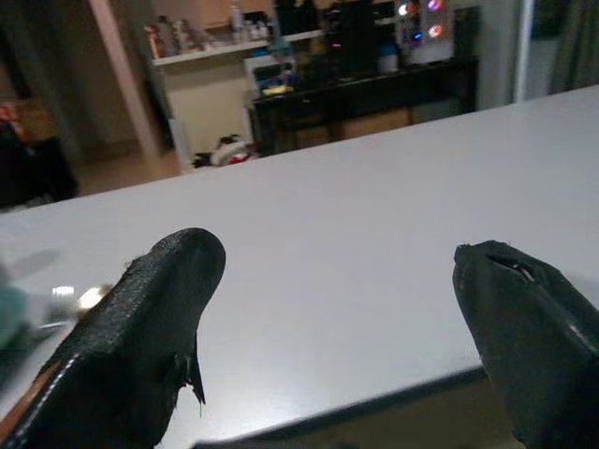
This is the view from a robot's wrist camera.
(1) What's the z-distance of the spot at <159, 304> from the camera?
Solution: 6.9 centimetres
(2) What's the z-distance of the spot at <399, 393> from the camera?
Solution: 23.7 centimetres
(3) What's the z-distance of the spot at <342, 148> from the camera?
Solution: 85.8 centimetres
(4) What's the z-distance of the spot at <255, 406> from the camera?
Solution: 24.1 centimetres
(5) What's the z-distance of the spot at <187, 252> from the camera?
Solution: 8.2 centimetres
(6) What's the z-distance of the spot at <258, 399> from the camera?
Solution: 24.6 centimetres
